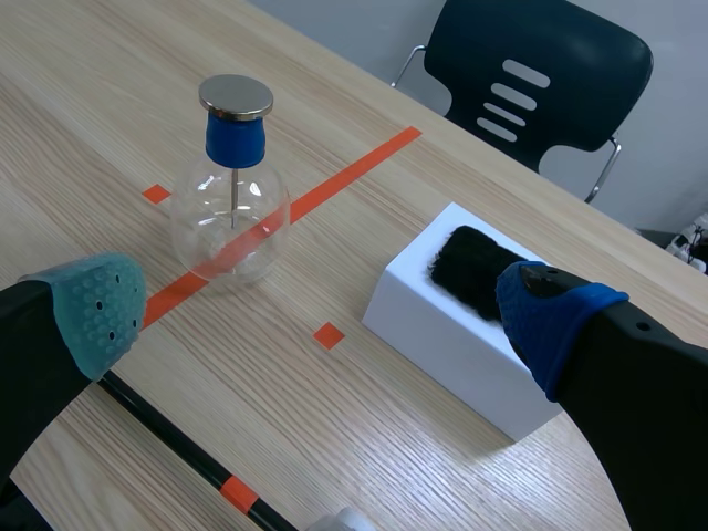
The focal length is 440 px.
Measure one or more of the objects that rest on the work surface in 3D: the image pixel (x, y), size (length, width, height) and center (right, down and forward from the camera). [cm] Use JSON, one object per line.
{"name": "clear glass jar", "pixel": [225, 221], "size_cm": [8.6, 4.3, 10.4], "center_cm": [-9.5, -2.5, 33.8]}

